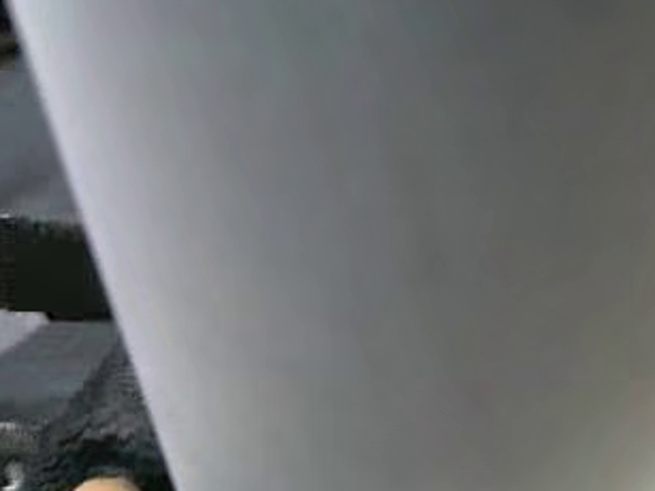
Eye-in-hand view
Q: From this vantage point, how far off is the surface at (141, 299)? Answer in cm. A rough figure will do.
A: 7
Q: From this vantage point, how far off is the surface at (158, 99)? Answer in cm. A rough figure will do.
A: 5
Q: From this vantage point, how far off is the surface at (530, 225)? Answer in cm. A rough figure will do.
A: 5
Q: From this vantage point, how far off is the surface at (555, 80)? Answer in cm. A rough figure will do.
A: 4
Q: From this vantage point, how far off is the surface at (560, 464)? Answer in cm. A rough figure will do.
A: 6
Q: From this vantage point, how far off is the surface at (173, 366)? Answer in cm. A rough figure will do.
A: 7
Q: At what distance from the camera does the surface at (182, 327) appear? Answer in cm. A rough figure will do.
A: 6
